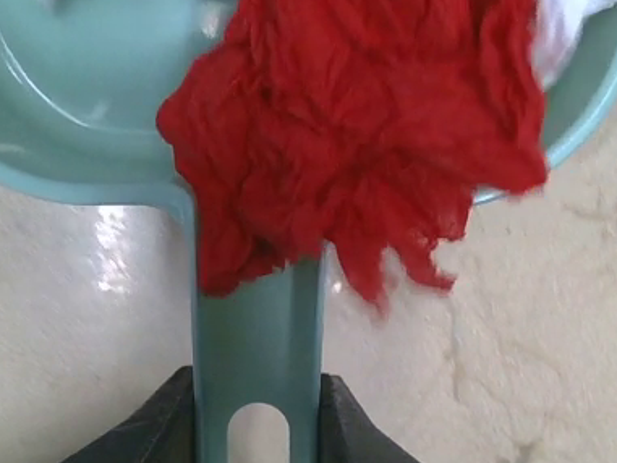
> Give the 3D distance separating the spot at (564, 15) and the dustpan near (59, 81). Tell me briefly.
Straight line: 10.2 centimetres.
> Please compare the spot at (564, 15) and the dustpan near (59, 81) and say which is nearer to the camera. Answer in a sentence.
The spot at (564, 15) is nearer.
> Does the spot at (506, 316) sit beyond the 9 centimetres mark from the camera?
Yes
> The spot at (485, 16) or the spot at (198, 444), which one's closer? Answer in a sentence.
That would be the spot at (485, 16).
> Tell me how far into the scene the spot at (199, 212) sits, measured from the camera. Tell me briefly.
Depth: 11.5 centimetres.
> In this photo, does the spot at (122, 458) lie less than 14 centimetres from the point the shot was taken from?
Yes
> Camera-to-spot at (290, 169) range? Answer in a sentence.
I'd estimate 10.5 centimetres.
